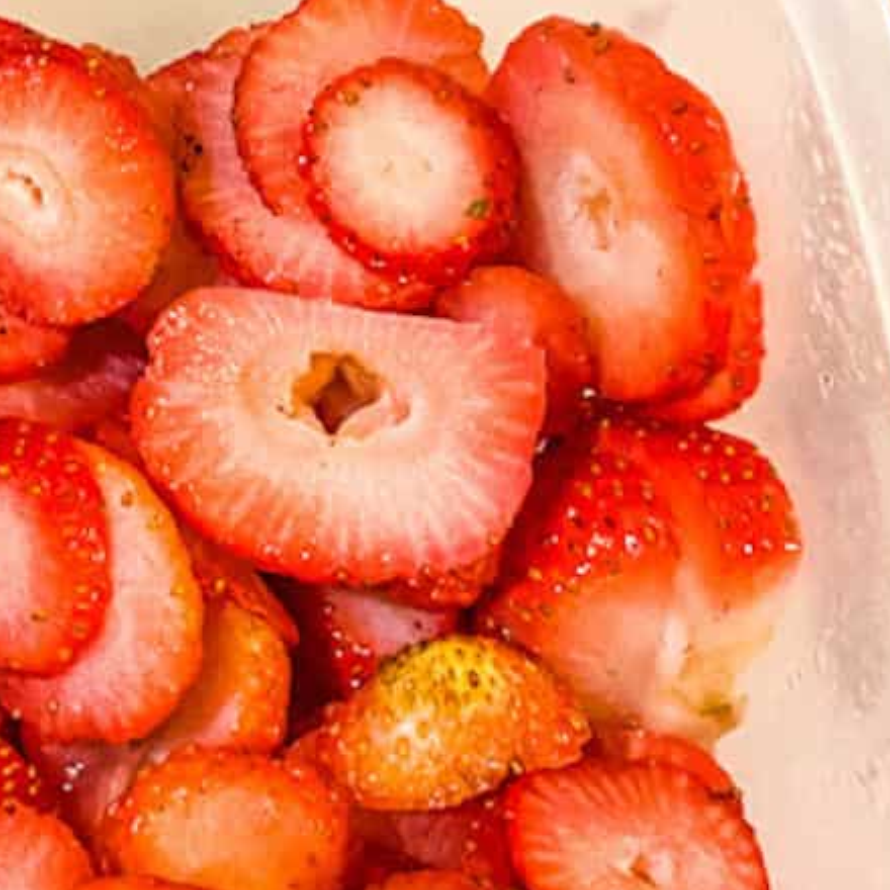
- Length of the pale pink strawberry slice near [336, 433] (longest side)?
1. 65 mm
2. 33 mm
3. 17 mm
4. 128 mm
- 2.
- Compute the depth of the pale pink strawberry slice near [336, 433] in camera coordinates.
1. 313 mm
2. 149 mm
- 1.
